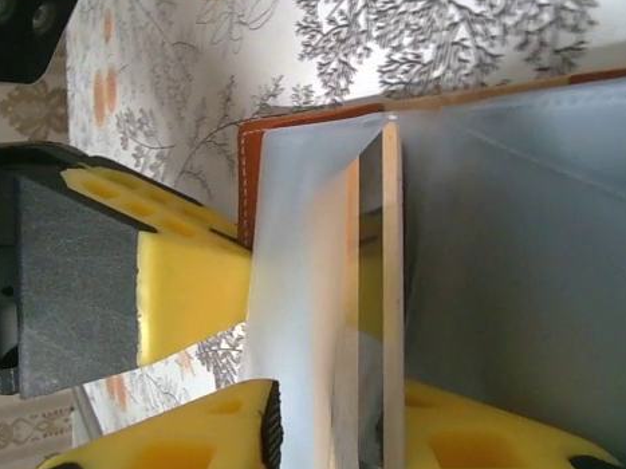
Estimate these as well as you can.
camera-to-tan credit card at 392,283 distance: 77 mm
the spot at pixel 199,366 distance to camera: 225 mm
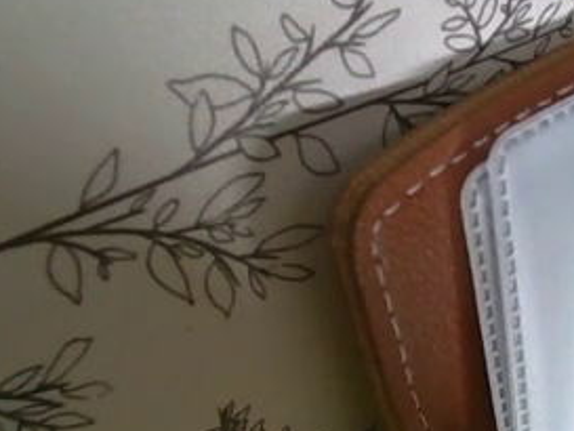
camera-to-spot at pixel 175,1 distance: 59 mm
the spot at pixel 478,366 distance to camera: 80 mm
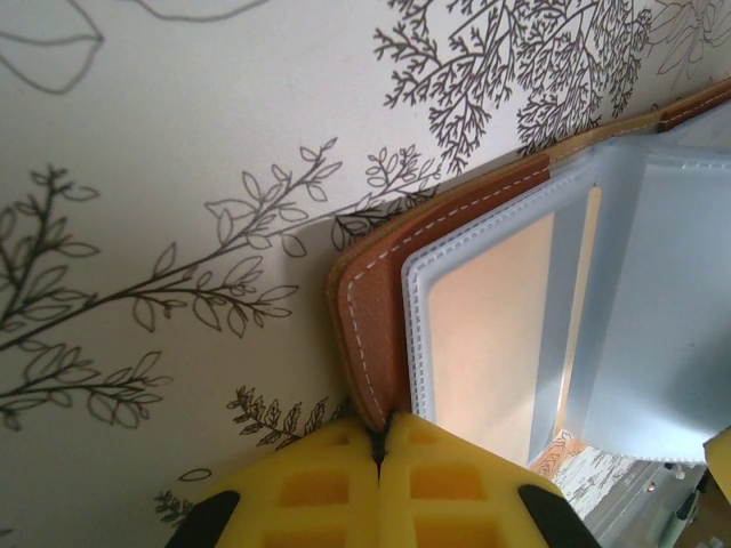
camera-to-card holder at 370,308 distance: 70 mm
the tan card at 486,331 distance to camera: 91 mm
